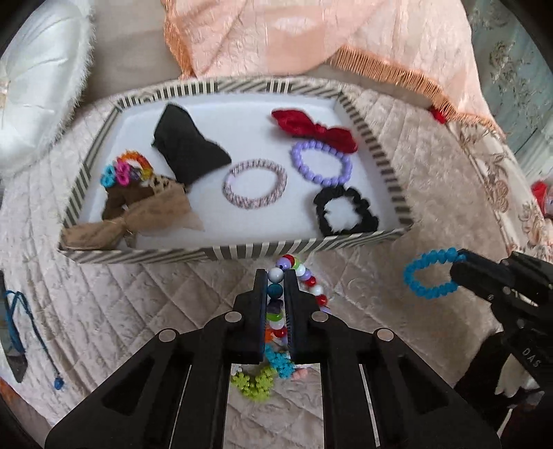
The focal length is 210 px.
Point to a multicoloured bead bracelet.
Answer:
(307, 279)

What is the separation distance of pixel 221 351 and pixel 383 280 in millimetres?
170

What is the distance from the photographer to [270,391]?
0.411 feet

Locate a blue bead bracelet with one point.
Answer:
(428, 276)

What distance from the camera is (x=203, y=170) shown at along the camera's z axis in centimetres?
18.5

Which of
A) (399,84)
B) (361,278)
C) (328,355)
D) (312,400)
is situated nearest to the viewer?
(328,355)

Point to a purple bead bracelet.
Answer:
(321, 163)

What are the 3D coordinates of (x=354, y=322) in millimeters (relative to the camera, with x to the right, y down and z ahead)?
(68, 81, 159)

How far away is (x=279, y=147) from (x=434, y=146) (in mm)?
325

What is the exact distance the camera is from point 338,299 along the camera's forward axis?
0.547 ft

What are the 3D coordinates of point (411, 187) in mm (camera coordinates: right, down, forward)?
(186, -53, 242)

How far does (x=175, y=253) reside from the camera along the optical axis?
0.137m

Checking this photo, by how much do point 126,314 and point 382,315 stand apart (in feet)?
0.731

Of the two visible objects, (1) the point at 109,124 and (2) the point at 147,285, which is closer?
(2) the point at 147,285

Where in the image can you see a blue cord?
[39, 336]

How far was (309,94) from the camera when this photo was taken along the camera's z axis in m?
0.263

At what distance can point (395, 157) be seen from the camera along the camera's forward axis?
26.4 cm

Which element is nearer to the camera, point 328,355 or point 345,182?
point 328,355

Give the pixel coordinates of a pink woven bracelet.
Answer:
[255,188]

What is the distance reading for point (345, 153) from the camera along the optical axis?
23.1cm

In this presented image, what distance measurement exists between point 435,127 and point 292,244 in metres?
0.503

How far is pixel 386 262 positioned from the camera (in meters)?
0.188

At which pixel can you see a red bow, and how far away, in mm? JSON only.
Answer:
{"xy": [316, 129], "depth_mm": 220}
